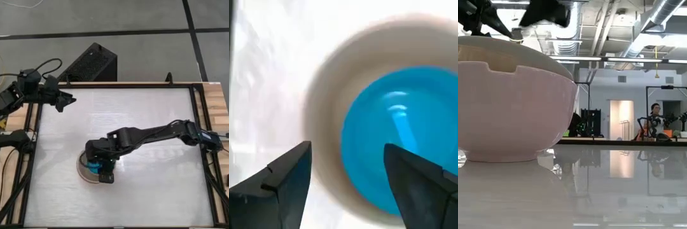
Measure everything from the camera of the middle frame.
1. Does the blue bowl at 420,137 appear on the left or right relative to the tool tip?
right
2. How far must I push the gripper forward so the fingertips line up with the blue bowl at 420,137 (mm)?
84
